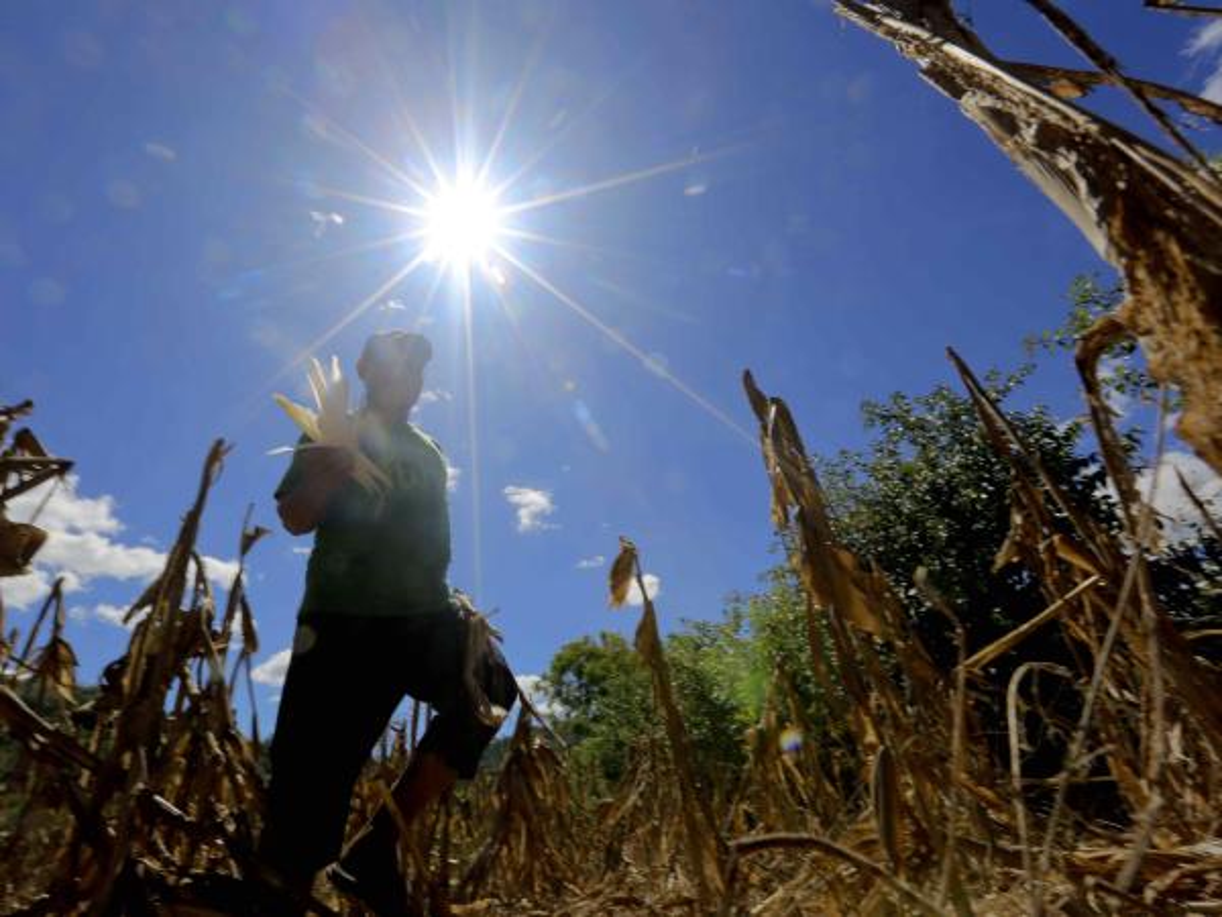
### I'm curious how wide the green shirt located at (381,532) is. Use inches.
19.6 in

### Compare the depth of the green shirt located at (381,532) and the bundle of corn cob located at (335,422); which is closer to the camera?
the bundle of corn cob

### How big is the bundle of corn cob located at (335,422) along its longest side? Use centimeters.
26.7 cm

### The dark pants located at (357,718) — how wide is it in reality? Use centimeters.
48.9 cm

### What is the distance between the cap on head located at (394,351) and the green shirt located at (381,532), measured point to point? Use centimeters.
58.1 cm

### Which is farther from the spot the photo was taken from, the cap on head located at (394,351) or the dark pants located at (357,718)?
the cap on head

